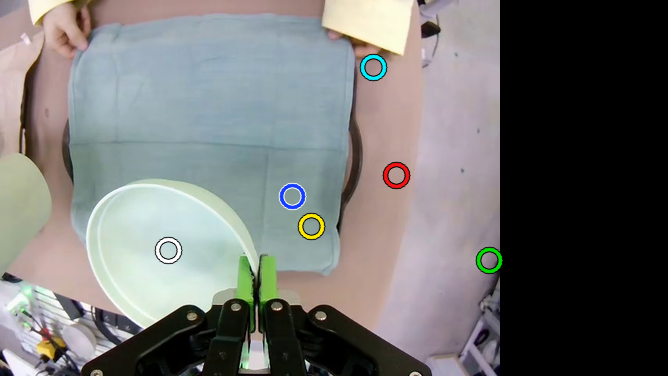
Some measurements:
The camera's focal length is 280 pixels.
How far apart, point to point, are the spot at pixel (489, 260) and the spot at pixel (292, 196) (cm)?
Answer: 169.4
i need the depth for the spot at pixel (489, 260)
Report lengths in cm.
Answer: 125.0
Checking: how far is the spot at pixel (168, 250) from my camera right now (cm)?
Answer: 17.2
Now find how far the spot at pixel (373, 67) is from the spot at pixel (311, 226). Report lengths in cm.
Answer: 23.4
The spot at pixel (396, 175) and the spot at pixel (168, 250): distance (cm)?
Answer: 32.1
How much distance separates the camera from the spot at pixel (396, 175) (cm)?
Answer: 35.9
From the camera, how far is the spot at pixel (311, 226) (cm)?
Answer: 37.7
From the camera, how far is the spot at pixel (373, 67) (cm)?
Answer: 33.1
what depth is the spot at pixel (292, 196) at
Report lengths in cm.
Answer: 37.1
